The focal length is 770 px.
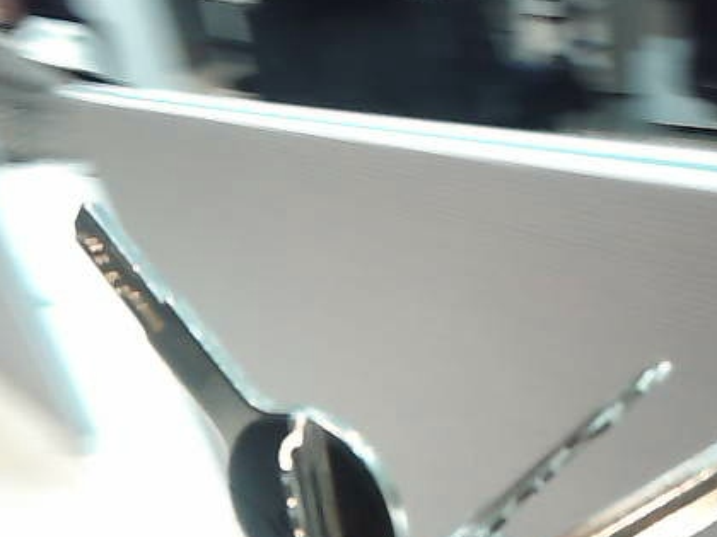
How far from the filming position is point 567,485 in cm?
22.3

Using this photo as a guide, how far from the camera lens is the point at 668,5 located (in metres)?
2.416

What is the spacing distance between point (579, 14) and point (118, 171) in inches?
96.04

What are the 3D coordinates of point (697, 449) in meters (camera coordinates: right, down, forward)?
(0.083, 0.044, 0.182)

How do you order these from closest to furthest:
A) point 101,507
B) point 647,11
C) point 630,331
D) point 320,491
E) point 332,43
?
1. point 320,491
2. point 630,331
3. point 101,507
4. point 332,43
5. point 647,11

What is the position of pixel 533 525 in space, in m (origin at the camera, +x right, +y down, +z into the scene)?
(0.056, 0.083, 0.242)

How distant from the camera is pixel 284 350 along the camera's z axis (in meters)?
0.315

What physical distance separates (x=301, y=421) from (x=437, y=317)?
131mm

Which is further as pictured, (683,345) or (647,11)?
(647,11)

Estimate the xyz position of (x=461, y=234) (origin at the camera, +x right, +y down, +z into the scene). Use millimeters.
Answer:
(28, -9, 212)

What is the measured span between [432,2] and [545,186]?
1360 millimetres

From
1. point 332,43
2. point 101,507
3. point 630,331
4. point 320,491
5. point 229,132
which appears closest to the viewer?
point 320,491

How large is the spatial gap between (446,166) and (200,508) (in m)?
0.515

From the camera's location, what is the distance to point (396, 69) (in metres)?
1.478

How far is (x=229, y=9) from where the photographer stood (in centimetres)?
151.9

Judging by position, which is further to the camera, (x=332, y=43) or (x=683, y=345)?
(x=332, y=43)

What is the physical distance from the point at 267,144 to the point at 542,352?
11.6cm

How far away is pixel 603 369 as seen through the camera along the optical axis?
194 mm

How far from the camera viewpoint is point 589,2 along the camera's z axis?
249.4 centimetres

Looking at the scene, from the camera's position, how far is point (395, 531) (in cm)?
9.9

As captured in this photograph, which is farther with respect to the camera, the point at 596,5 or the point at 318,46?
the point at 596,5

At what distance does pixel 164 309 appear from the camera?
0.120 meters

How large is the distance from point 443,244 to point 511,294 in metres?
0.025
